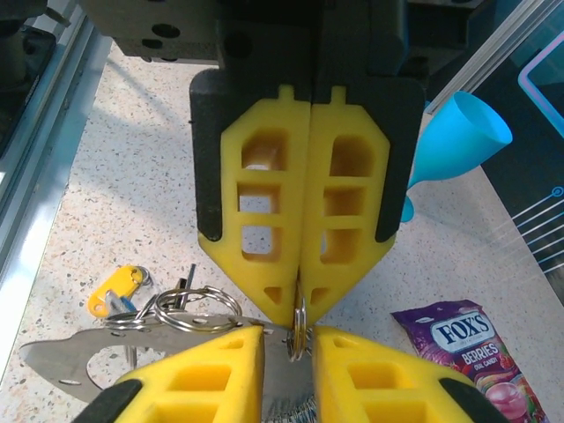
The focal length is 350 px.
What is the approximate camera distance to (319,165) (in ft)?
0.265

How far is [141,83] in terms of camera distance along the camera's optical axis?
1.411ft

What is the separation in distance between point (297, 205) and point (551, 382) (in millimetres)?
529

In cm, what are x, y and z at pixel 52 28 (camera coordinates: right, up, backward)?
(-28.5, 23.0, -42.1)

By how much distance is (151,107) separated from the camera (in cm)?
41.3

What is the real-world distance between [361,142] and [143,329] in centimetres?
8.9

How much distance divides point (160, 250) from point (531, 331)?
1.642ft

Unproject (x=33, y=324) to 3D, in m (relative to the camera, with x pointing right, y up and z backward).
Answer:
(-0.177, -0.078, -0.242)

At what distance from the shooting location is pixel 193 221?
0.347 meters

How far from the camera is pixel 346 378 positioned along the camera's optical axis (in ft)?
0.212

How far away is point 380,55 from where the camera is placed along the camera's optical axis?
74mm

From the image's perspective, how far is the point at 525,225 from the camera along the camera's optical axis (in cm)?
61.9

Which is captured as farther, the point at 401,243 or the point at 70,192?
the point at 401,243

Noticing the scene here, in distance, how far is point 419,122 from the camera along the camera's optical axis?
81 mm

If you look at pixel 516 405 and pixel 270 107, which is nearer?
pixel 270 107

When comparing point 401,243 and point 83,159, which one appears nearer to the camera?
point 83,159

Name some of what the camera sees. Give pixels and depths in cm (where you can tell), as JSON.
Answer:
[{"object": "keyring", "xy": [300, 328]}, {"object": "flat metal plate", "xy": [75, 361], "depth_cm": 13.0}]

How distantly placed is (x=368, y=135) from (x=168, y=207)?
29.7 centimetres
